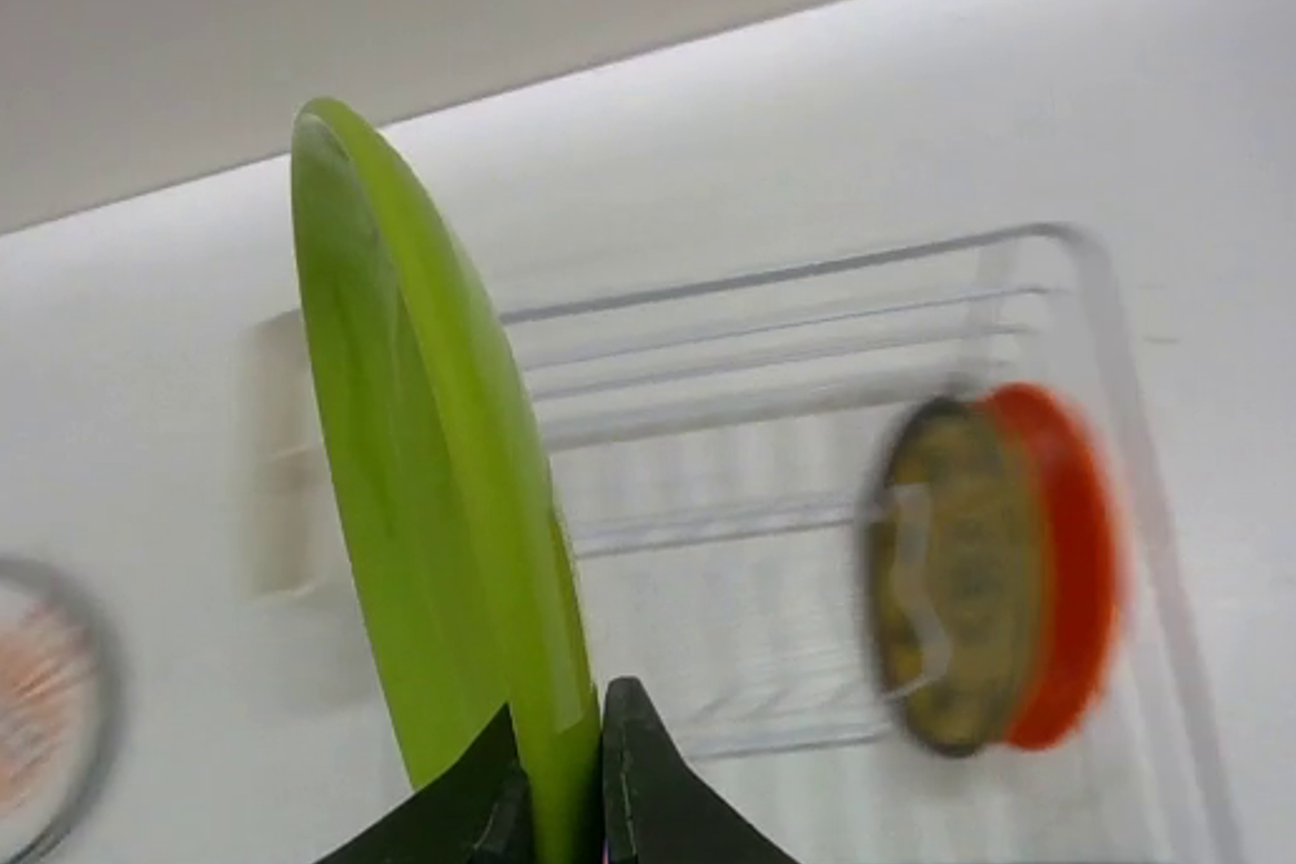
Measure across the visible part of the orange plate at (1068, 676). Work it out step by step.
True size ≈ 12.5 cm
Edges: (1048, 394), (1068, 732)
Apparent size = √((1068 − 1048)² + (732 − 394)²) = 339 px
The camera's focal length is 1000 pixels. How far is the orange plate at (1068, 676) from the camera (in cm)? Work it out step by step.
Depth = focal length × true size / apparent size = 1000 × 12.5 / 339 = 36.9 cm
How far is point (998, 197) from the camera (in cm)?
52.4
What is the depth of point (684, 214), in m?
0.56
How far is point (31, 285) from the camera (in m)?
0.63
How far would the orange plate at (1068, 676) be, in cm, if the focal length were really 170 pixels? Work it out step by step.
Depth = focal length × true size / apparent size = 170 × 12.5 / 339 = 6.3 cm
